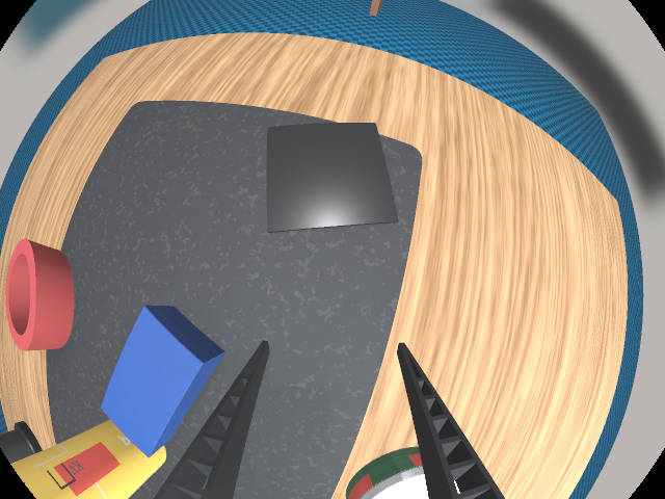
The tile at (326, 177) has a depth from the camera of 17 cm.
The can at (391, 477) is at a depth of 10 cm.
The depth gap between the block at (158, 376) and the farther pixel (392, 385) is 4 cm.
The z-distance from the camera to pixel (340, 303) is 15 cm.
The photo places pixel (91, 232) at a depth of 14 cm.
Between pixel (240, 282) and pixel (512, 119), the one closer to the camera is pixel (240, 282).
